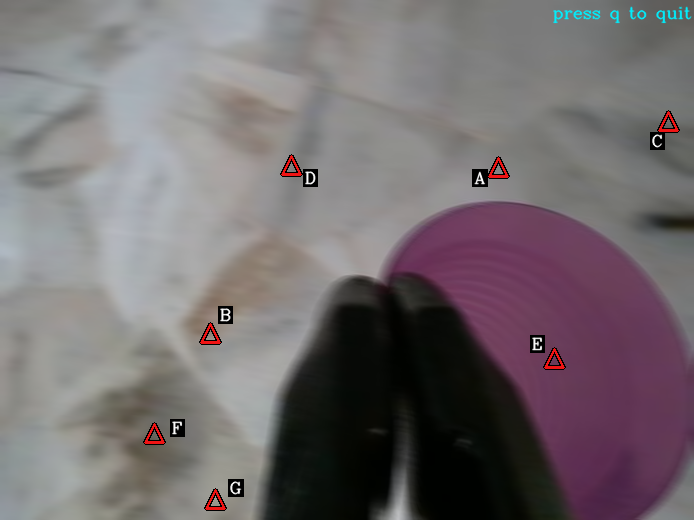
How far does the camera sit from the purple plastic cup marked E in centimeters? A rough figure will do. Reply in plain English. It's roughly 13 cm from the lens.
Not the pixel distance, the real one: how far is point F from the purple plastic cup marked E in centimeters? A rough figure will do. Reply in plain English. Around 91 cm.
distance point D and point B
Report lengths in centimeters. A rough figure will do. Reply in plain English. Somewhere around 38 cm.
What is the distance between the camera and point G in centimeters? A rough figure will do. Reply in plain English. Roughly 79 cm from the viewpoint.
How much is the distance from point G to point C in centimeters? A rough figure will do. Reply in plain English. My estimate is 108 cm.
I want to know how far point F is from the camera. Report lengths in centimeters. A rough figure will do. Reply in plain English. Depth: 86 cm.
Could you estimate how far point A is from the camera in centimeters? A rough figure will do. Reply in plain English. I'd say 81 cm.
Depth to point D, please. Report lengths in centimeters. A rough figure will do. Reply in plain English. Depth: 91 cm.
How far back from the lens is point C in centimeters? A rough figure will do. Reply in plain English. 81 cm from the camera.
